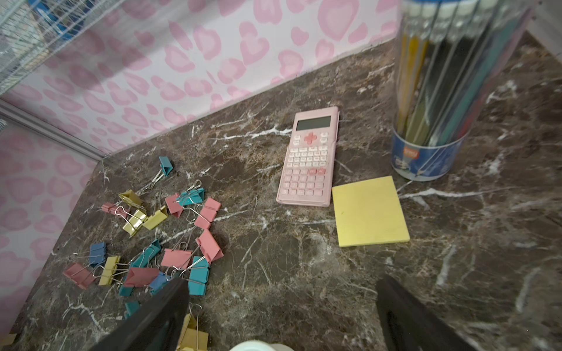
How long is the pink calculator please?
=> ~6.4 inches.
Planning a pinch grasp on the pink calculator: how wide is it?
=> ~3.1 inches.
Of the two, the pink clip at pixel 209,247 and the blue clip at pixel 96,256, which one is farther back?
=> The blue clip.
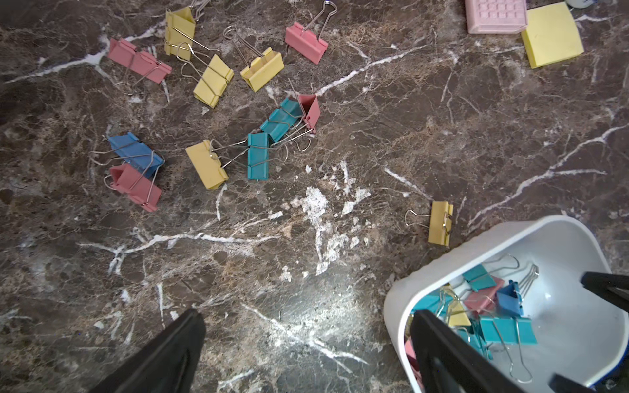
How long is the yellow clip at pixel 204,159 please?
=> ~2.1 inches.
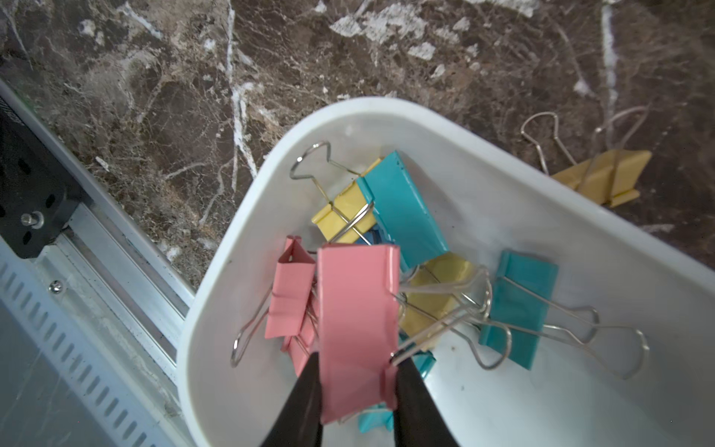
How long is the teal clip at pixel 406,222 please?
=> ~1.9 inches.
